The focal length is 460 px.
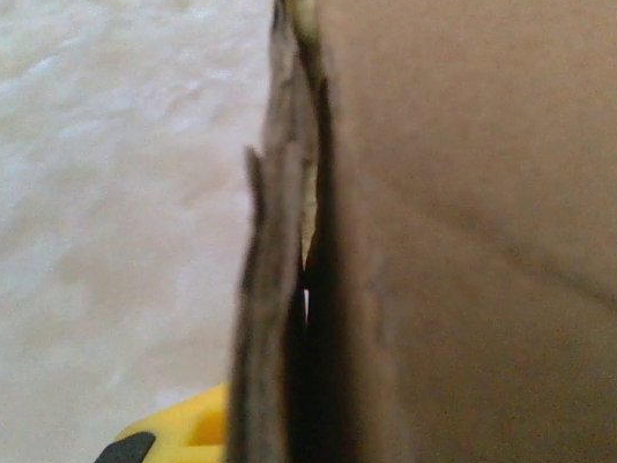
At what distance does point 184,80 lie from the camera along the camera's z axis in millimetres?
235

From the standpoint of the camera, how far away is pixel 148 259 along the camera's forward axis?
0.609 feet

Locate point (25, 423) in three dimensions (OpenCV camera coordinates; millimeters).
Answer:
(-97, 66, 155)

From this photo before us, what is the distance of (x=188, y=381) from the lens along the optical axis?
0.538ft

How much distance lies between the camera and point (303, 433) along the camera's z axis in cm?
6.6

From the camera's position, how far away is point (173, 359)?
0.549ft

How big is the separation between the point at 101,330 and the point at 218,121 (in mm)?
110

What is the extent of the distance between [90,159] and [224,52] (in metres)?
0.09

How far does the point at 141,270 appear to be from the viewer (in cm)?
18.3

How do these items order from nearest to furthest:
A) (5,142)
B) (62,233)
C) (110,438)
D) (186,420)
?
(186,420)
(110,438)
(62,233)
(5,142)

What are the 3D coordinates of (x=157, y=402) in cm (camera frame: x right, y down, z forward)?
(-5.3, 6.0, 16.0)

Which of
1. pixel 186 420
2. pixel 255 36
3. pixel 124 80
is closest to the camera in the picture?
pixel 186 420

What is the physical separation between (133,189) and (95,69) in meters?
0.08

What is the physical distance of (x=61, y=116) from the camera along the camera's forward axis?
21.9 centimetres

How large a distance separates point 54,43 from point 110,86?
0.05 metres

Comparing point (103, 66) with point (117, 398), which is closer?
point (117, 398)

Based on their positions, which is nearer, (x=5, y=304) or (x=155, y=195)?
(x=5, y=304)

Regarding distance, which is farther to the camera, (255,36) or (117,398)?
(255,36)

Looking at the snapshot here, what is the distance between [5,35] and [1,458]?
0.22 m

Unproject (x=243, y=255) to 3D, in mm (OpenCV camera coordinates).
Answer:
(-27, 10, 189)

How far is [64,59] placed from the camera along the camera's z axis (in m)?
0.24

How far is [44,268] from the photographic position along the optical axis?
0.18 meters

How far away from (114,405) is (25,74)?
0.589 ft
